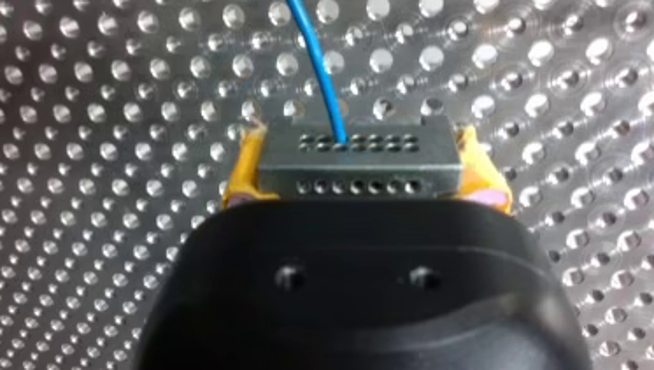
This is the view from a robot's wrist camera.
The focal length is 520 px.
**What's the depth to pixel (111, 163)?**
The camera sees pixel (111, 163) at a depth of 270 millimeters.

**What's the depth of pixel (216, 337) in this frame?**
The distance between the lens and pixel (216, 337) is 65 millimeters.

**Straight-line distance, pixel (540, 337) to the connector seen at (356, 151)?**
The connector seen at (356, 151) lies at a distance from pixel (540, 337) of about 61 millimeters.

**What's the range from the camera to pixel (528, 177)?**
The range from the camera to pixel (528, 177) is 218 millimeters.

**Find the depth of the connector seen at (356, 151).**
From where the picture was taken, the connector seen at (356, 151) is about 117 millimeters away.

**Taking pixel (56, 11) as the reference, how far behind it is pixel (51, 207) in depth?**
The front-to-back separation from pixel (56, 11) back to pixel (51, 207) is 57 millimeters.

